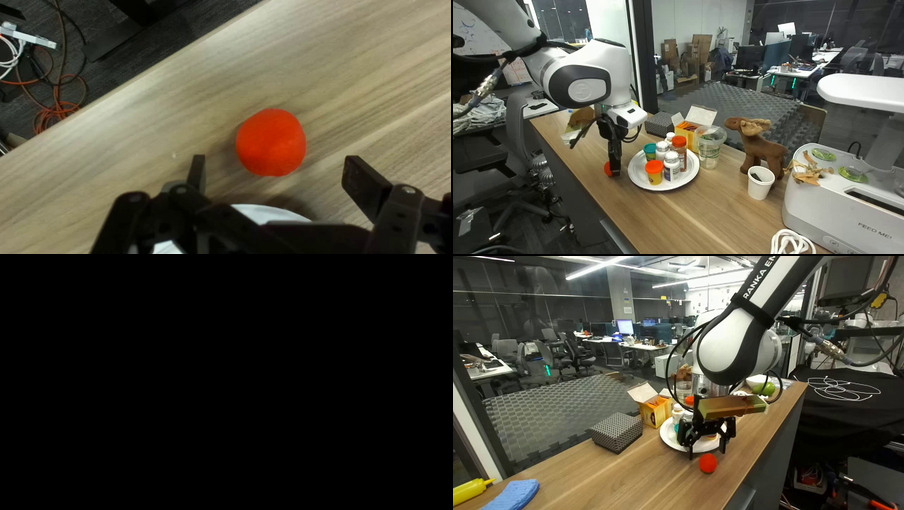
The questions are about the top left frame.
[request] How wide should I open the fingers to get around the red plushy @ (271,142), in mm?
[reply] 43 mm.
